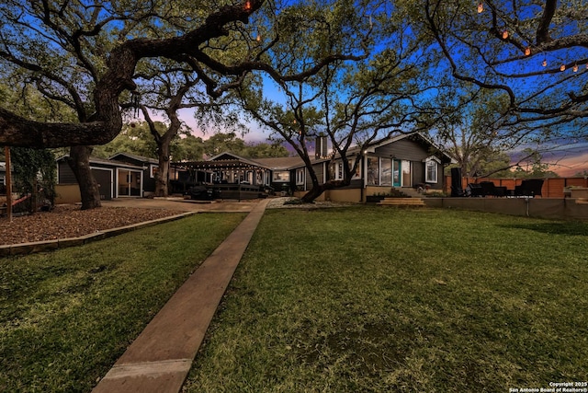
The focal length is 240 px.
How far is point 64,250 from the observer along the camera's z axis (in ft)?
13.6

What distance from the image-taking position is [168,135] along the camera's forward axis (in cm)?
1719

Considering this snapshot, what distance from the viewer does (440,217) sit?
8.05 m

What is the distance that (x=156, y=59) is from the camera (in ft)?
39.8

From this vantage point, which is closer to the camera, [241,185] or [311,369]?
[311,369]

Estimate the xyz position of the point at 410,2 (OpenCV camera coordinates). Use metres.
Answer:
(3.76, -6.26, 7.61)

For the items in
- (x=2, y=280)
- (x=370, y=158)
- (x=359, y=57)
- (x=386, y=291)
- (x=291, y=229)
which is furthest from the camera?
(x=370, y=158)

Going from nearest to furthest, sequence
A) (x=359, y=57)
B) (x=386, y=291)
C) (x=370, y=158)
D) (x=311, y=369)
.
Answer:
(x=311, y=369) → (x=386, y=291) → (x=359, y=57) → (x=370, y=158)

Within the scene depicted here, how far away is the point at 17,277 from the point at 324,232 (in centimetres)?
496

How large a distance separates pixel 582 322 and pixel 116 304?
393 cm

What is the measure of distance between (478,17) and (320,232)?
9.04m

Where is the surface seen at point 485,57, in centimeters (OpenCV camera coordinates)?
(697, -505, 857)

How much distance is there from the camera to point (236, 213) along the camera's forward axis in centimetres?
975

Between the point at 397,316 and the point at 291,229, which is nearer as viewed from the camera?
the point at 397,316

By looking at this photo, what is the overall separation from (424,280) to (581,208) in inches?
374

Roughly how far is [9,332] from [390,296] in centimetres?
313

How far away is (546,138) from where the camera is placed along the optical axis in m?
10.5

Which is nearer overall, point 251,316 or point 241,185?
point 251,316

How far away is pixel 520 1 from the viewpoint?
7.32 m

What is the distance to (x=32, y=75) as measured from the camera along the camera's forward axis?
894 centimetres

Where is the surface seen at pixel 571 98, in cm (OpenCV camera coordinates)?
(854, -302, 724)

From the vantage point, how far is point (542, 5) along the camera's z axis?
7.30m

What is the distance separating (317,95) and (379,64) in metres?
3.25
